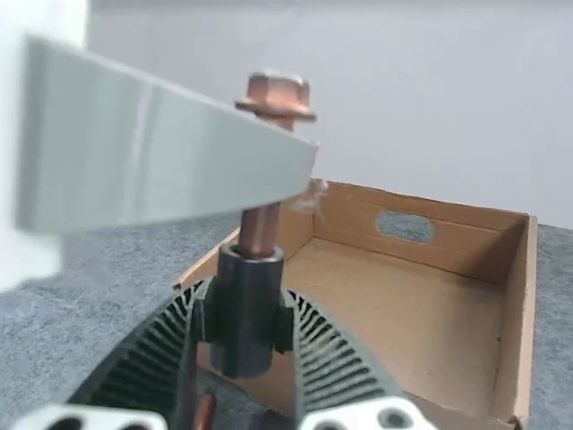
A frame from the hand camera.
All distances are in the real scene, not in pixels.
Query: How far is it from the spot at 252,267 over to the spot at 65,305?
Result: Roughly 0.278 meters.
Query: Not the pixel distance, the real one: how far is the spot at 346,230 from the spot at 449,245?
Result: Roughly 0.093 meters.
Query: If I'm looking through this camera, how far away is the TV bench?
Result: I can't spot any TV bench.
